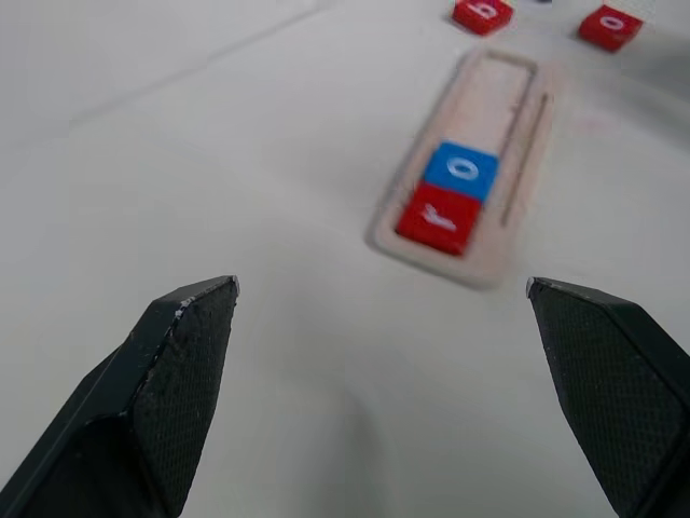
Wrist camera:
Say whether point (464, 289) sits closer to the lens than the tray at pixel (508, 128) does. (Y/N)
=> Y
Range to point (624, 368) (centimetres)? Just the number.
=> 6.7
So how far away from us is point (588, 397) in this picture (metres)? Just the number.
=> 0.078
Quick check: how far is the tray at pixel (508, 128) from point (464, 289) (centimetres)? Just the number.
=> 10.3
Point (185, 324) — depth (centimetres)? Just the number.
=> 7.2
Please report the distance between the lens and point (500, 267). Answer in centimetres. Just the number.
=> 17.9
